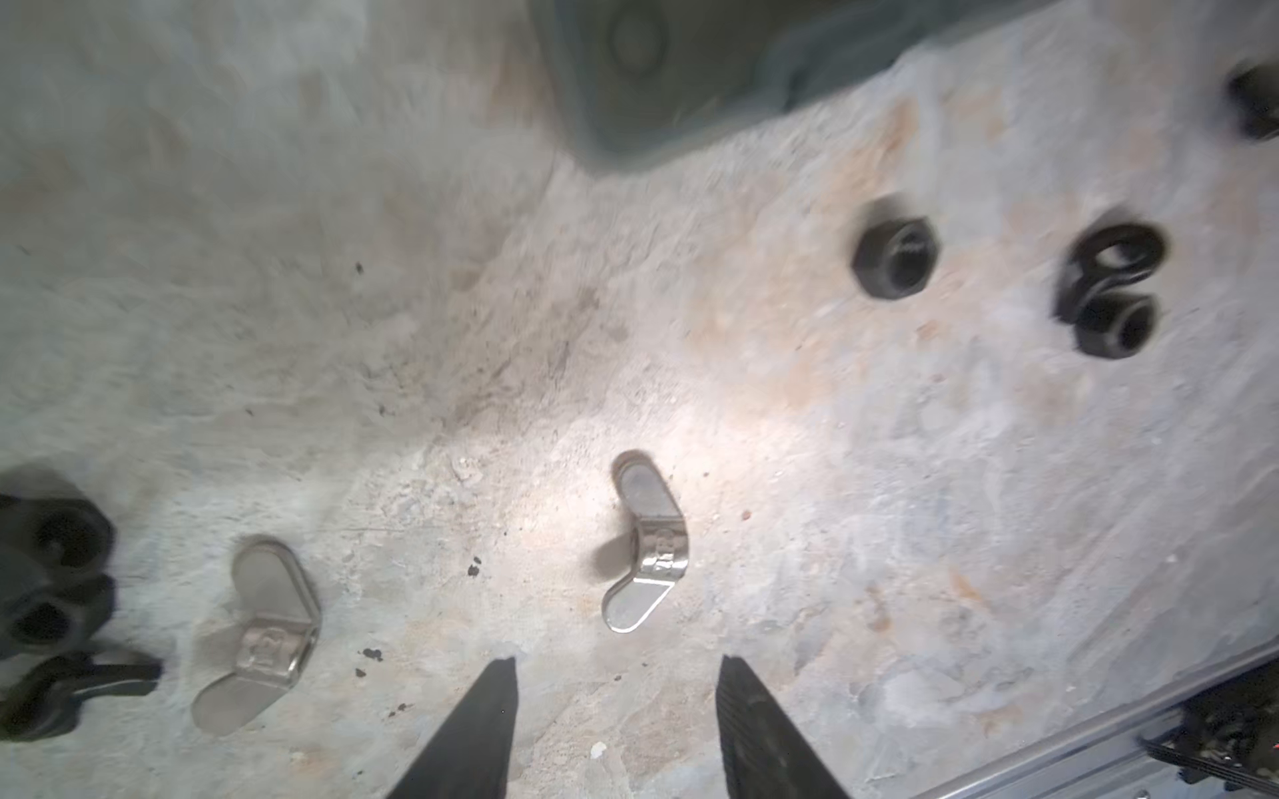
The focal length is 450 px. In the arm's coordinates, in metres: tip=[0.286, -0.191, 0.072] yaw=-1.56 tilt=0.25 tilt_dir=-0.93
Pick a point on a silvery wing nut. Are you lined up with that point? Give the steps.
Silvery wing nut: at (647, 546)
Spot straight below the gripper: (575, 519)
Error right in the picture ≈ 0.026 m
Error up in the picture ≈ -0.012 m
Picture right, in the arm's axes = (cos(yaw), sin(yaw)) = (cos(-1.56), sin(-1.56)) = (0.011, -1.000)
Picture up, in the arm's axes = (-sin(yaw), cos(yaw)) = (1.000, 0.011)
Move = error right · picture right + error up · picture up = 0.026 · (0.011, -1.000) + (-0.012) · (1.000, 0.011) = (-0.012, -0.026) m
Goal = tip + move = (0.286, -0.191) + (-0.012, -0.026) = (0.274, -0.217) m
Length of the move = √((-0.012)² + (-0.026)²) = 0.029 m
Lined up (within 0.02 m)? 0.029 ≥ 0.02, so no
